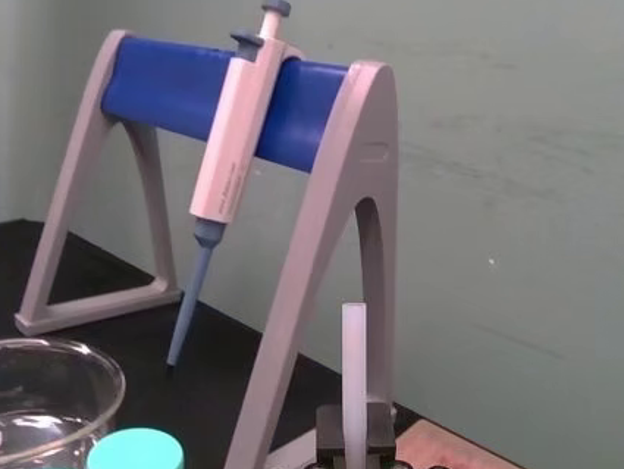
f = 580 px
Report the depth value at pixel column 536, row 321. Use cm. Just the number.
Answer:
68.7
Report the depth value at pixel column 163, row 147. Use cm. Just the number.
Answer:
105.8
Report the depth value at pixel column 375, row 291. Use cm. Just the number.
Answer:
41.1
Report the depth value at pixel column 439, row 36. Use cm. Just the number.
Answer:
70.5
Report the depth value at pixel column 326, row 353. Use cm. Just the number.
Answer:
88.7
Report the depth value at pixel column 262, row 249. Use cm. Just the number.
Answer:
93.9
